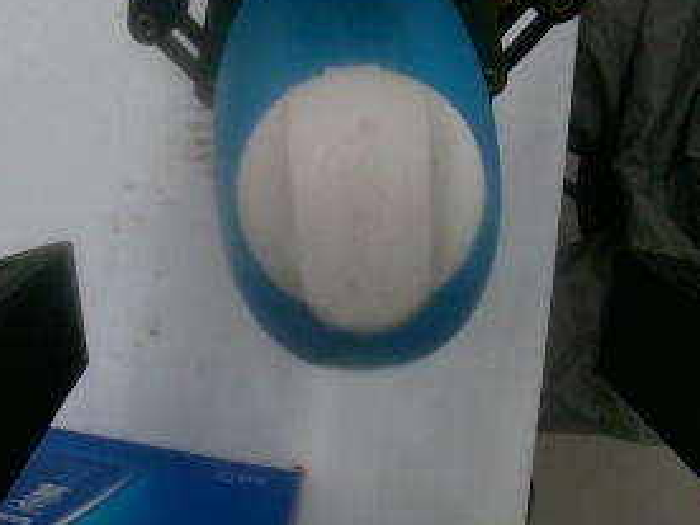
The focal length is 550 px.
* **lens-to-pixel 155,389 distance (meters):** 0.36
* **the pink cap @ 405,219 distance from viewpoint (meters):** Not in this picture
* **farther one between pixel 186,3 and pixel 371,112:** pixel 186,3
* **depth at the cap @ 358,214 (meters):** 0.07
